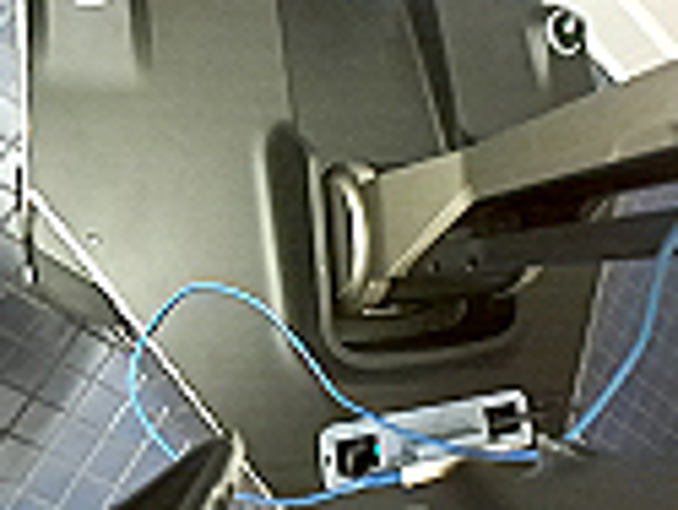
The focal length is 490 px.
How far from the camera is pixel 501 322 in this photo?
483 mm

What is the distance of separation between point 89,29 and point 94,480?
54.8cm

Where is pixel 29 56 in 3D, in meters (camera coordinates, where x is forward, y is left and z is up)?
(0.378, 0.250, 0.160)

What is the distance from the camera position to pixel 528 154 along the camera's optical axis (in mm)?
253

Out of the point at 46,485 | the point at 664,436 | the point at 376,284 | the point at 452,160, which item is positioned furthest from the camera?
the point at 664,436

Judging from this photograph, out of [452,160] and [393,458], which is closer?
[452,160]

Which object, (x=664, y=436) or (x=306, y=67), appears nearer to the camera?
(x=306, y=67)

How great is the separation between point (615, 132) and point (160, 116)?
1.105 ft

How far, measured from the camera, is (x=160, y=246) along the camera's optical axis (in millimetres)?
381

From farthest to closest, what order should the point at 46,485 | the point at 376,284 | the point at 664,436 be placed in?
the point at 664,436 > the point at 46,485 > the point at 376,284

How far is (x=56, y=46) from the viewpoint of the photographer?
1.268 feet

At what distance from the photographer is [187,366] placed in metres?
0.369

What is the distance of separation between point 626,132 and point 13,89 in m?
0.703

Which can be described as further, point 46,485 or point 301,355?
point 46,485

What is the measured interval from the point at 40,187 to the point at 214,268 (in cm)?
14.6

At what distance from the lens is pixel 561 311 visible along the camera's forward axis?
528 millimetres

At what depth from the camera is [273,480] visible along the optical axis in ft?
1.241

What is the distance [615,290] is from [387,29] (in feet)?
2.537

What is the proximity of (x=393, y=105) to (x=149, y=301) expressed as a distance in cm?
34.0

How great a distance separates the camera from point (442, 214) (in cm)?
30.5

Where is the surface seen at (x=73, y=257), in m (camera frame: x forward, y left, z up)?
(0.369, 0.210, -0.002)

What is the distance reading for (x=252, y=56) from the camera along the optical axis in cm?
45.3

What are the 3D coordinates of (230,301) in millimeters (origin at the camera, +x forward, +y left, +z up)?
(395, 90, -38)
